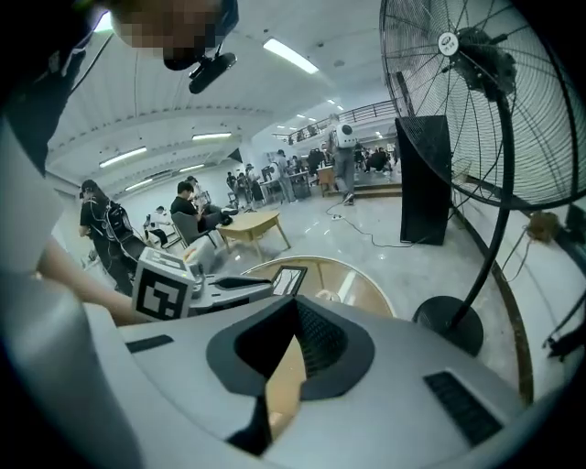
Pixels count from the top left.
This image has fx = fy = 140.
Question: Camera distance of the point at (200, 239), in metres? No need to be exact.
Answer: 1.70

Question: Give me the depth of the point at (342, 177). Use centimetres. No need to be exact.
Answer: 244

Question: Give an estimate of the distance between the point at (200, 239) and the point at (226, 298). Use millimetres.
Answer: 1970

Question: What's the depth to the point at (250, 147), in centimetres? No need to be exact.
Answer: 494

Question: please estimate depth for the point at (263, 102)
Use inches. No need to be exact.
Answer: 118

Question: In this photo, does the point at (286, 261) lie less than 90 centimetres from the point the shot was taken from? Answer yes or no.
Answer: yes

